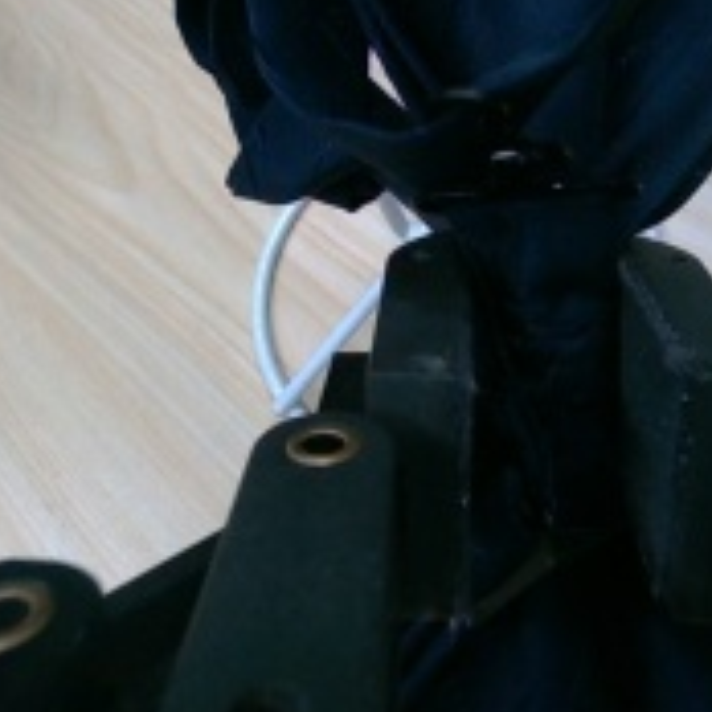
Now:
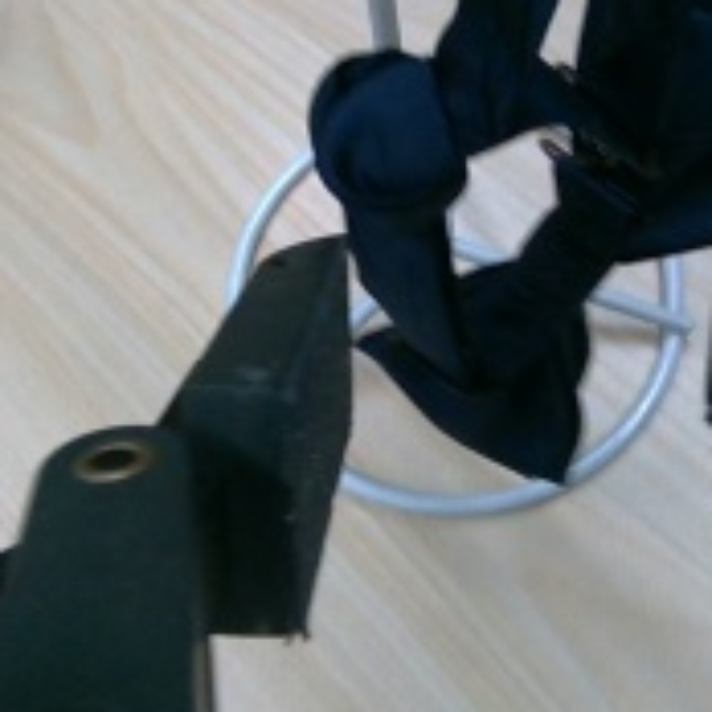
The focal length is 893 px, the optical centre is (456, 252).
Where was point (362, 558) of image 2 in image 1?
hidden
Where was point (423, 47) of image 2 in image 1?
hidden
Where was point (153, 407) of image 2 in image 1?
[200, 416]
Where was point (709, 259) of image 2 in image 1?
[691, 226]
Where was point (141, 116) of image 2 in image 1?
[172, 160]
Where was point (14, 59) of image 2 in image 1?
[64, 125]
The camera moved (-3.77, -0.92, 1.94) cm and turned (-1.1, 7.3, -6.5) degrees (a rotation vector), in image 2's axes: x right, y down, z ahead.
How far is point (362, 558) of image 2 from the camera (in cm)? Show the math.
Same point in image 1: hidden, so can't triangulate
Depth by eye ≈ 23.1 cm
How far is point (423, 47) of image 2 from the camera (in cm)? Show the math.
Same point in image 1: hidden, so can't triangulate
Depth by eye ≈ 31.3 cm
